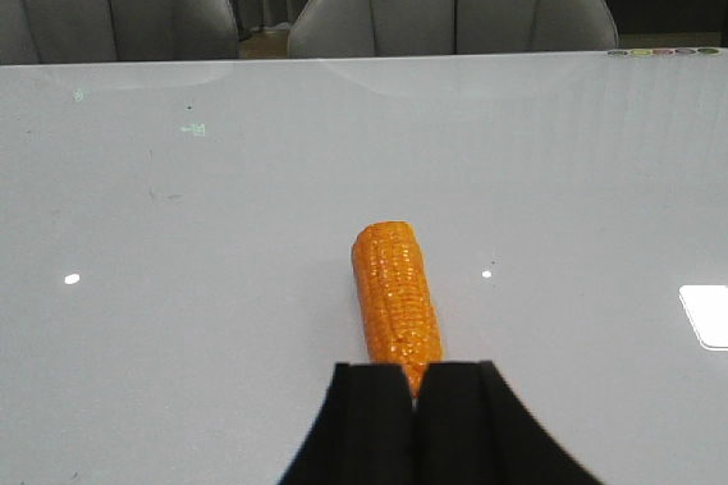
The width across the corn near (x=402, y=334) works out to 3.7 centimetres.
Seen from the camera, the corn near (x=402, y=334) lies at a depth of 31.7 centimetres.
